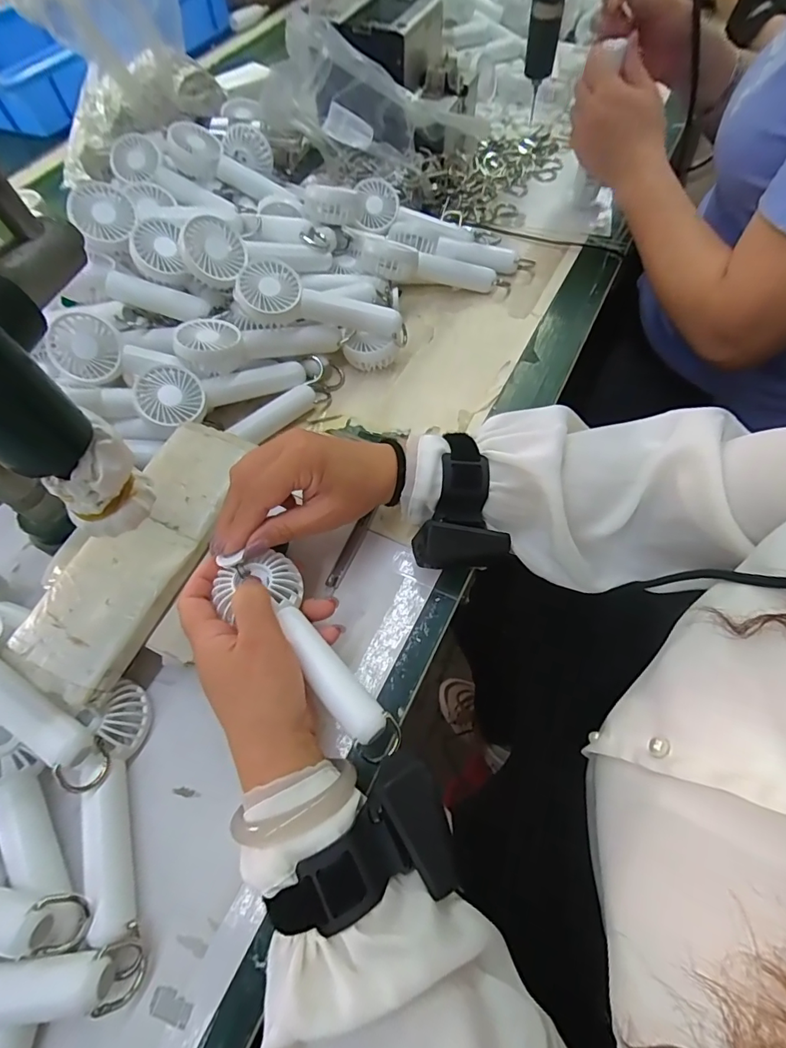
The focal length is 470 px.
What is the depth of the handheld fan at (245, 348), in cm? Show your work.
Edges: (173, 347), (338, 347)
Actual size ≈ 15.3 cm
Size in pixels = 338 − 173 = 165 px
Distance from the camera = focal length × actual size / size in pixels = 470 × 15.3 / 165 = 43.6 cm
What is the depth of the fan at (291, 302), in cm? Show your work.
Edges: (234, 284), (401, 318)
Actual size ≈ 15.8 cm
Size in pixels = √((401 − 234)² + (318 − 284)²) = 170 px
Distance from the camera = focal length × actual size / size in pixels = 470 × 15.8 / 170 = 43.7 cm
